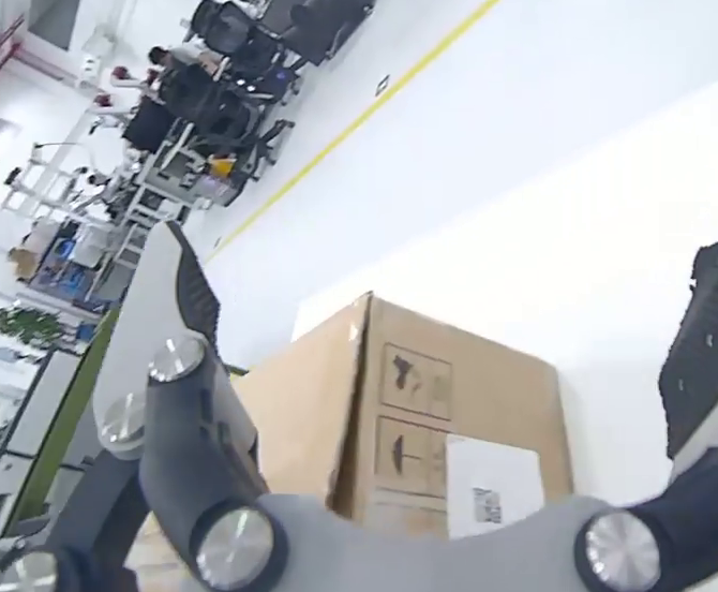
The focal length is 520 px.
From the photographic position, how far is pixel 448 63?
87.67 inches

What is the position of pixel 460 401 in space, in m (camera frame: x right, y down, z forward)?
(0.053, 0.059, 0.292)

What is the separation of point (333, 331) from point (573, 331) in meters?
0.178

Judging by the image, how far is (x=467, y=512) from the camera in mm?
264

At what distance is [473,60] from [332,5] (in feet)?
7.398

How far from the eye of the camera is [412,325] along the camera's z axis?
296 mm

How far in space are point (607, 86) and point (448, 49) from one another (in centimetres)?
122.8

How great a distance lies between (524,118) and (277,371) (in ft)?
4.769

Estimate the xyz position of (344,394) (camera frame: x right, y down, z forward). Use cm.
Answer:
(-0.8, 4.7, 26.7)

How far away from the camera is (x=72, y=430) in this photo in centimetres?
177.9

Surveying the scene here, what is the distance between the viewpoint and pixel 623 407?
0.314 m

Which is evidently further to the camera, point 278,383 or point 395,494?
point 278,383

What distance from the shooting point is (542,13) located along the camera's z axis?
1655mm

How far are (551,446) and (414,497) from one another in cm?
10.8

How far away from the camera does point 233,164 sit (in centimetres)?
495.3

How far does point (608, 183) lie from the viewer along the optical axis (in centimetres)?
36.7

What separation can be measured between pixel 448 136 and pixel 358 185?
0.781 meters

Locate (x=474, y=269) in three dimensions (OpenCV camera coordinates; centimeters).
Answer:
(10.3, -2.2, 48.2)

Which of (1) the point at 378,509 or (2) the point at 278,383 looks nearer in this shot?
(1) the point at 378,509

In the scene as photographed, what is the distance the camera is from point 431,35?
2552 millimetres
